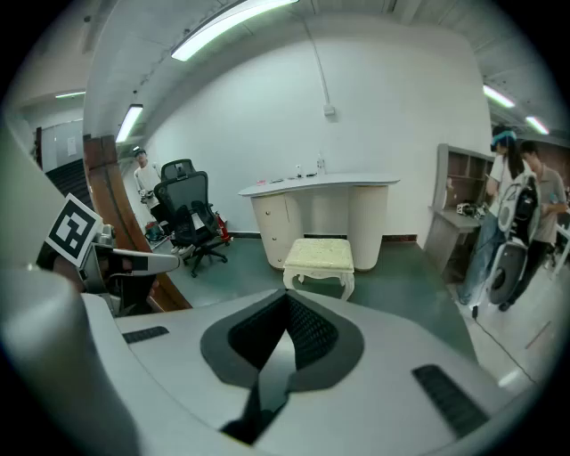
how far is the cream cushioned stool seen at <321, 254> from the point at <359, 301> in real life In the real scene, the point at <359, 301> and the cream cushioned stool seen at <321, 254> are separated by 502 millimetres, point to point.
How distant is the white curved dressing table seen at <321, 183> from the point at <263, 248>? Going straight from the point at <263, 248> to the white curved dressing table seen at <321, 183> covers 1064 millimetres.
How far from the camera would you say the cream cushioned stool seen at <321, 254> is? The camera is separated from the cream cushioned stool seen at <321, 254> by 668 millimetres.
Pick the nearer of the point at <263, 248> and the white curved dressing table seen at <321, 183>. Between the point at <263, 248> and the white curved dressing table seen at <321, 183>, the one closer to the camera is the white curved dressing table seen at <321, 183>.
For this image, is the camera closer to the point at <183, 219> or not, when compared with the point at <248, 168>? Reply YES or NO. YES
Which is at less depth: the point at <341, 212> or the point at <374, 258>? Out of the point at <341, 212> and the point at <374, 258>, closest to the camera is the point at <374, 258>.
